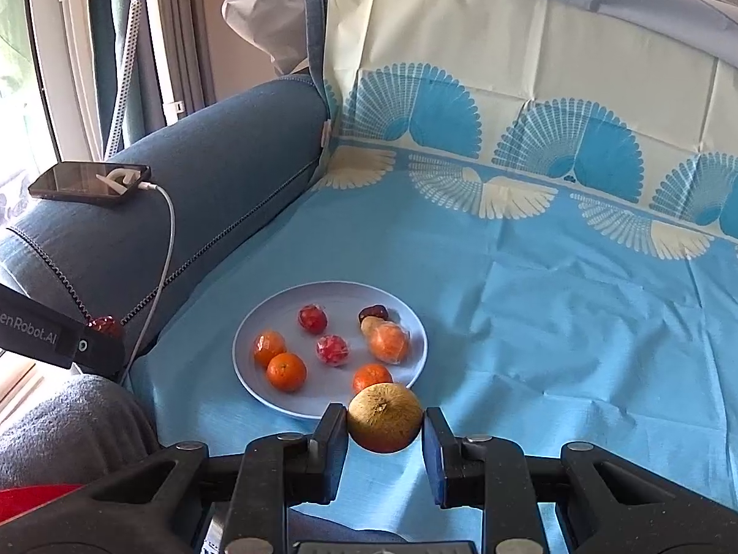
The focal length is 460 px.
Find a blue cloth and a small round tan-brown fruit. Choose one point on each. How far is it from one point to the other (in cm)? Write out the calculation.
Blue cloth: at (731, 387), depth ≈ 42.8 cm
Small round tan-brown fruit: at (384, 412), depth ≈ 12.6 cm
Offset in the image plane ≈ 41.6 cm
Depth offset = 42.8 - 12.6 = 30.2 cm
Total distance = √(offset in the image plane² + depth offset²) = √(41.6² + 30.2²) = 51.4 cm
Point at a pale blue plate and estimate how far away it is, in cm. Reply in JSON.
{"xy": [329, 384], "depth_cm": 44.2}
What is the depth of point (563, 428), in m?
0.40
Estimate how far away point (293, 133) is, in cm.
72.1
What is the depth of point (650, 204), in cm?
71.2
